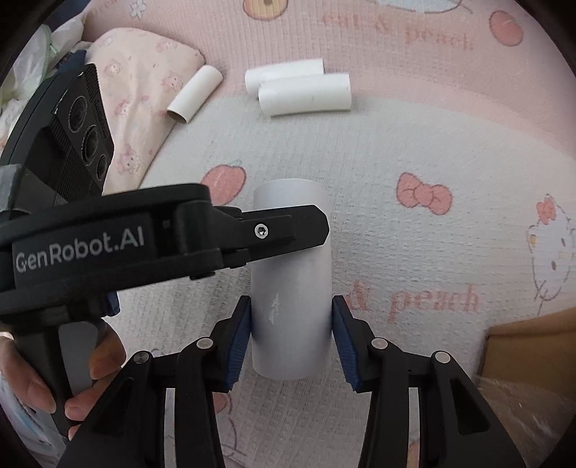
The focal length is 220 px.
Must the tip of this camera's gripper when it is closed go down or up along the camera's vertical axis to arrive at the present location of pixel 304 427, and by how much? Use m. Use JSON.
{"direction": "down", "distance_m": 0.105}

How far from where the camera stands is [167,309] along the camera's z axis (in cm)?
18.9

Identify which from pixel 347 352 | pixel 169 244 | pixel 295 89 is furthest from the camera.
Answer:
pixel 295 89

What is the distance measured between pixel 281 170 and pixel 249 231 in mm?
145

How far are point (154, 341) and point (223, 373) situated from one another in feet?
0.544

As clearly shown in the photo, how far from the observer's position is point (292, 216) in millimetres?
91

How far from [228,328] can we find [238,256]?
0.036 metres

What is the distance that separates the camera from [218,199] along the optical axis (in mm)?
212

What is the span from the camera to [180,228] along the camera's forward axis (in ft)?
0.183

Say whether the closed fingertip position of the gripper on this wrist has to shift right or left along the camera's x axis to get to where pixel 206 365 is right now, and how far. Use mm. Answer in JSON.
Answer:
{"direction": "left", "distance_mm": 31}

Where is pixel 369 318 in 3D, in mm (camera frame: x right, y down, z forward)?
(58, 54, 145)

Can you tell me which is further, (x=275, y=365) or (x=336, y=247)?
(x=336, y=247)

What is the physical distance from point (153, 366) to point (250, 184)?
7.01 inches

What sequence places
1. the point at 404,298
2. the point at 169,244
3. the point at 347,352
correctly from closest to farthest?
the point at 169,244, the point at 347,352, the point at 404,298

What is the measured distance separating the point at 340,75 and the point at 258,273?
23.8cm

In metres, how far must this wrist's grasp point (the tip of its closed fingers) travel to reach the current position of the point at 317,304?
0.029

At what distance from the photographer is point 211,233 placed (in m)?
0.063

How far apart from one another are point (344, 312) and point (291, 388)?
3.48 inches

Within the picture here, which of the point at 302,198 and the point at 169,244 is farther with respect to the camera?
the point at 302,198

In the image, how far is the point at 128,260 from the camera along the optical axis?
0.046m

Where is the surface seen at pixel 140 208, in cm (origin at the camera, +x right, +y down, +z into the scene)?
(-4.0, -0.9, 5.0)

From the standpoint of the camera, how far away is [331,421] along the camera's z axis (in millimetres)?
125

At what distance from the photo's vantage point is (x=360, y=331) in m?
0.086

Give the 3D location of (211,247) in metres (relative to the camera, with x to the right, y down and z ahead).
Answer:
(-0.023, 0.002, 0.062)

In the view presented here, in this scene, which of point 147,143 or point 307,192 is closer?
point 307,192

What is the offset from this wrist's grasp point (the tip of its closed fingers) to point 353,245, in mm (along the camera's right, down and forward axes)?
(49, -34, 37)

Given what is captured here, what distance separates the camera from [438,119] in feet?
0.605
